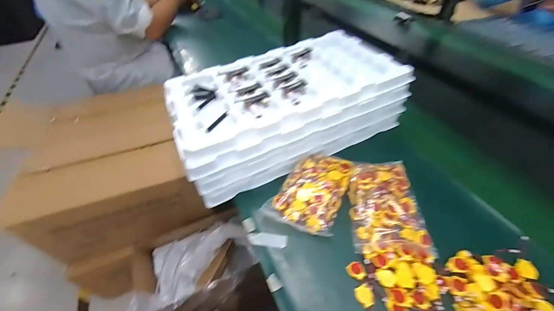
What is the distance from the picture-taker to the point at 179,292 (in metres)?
0.757

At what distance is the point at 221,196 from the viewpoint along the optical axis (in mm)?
433

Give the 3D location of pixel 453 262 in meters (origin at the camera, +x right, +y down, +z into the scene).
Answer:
(0.238, 0.144, 0.332)

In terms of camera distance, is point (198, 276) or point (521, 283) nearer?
point (521, 283)

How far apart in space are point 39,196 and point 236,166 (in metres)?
0.766

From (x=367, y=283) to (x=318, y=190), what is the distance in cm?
14.6

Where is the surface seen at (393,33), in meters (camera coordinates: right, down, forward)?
(0.496, -0.520, 1.048)

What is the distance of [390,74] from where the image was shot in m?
0.455

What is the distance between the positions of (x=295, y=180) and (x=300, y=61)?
0.269m

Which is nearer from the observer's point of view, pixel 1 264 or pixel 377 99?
pixel 377 99

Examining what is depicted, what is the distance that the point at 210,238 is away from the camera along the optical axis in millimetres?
793

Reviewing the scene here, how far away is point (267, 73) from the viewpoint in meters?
0.502

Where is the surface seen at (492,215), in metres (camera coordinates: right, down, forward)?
(0.329, 0.092, 0.376)

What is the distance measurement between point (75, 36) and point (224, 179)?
42.85 inches

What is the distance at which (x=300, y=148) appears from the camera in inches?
17.69

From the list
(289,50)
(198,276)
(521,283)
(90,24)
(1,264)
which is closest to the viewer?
(521,283)

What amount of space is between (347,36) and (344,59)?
0.333ft

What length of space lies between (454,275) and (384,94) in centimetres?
30.6

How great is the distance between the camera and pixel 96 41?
1.047 m

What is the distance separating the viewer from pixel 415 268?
33.5 centimetres

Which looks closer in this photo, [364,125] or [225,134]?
[225,134]

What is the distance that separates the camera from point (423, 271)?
33.1 centimetres

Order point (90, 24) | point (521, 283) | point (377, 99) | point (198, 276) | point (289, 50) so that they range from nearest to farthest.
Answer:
point (521, 283) < point (377, 99) < point (289, 50) < point (198, 276) < point (90, 24)
